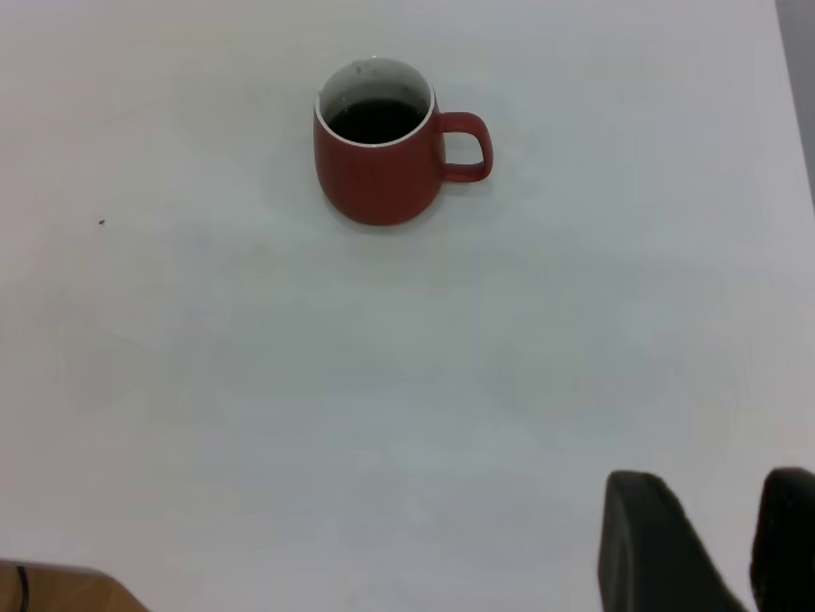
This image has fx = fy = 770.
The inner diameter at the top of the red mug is 0.077 m.
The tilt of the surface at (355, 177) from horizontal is 89°.
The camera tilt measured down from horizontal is 60°.
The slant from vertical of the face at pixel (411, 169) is 1°.
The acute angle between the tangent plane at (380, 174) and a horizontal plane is 88°.
